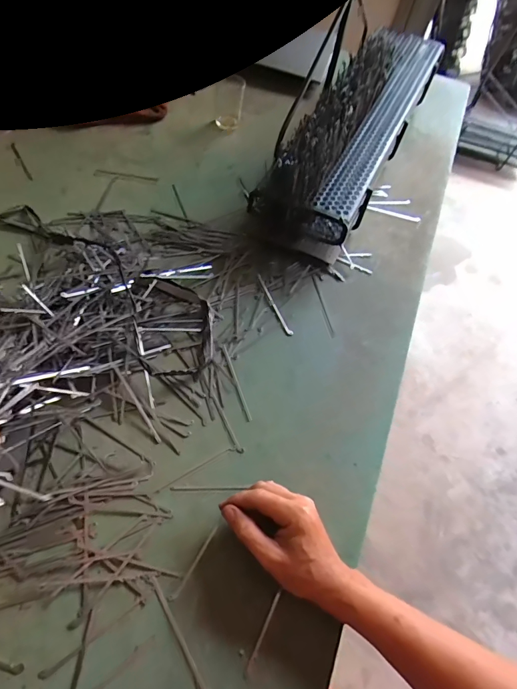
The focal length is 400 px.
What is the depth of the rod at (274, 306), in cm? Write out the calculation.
Edge pixels: (257, 275), (291, 336)
Physical size ≈ 9.9 cm
Size in the image = √((291 − 257)² + (336 − 275)²) = 70 px
Depth = focal length × physical size ÷ size in the image = 400 × 9.9 ÷ 70 = 56.6 cm
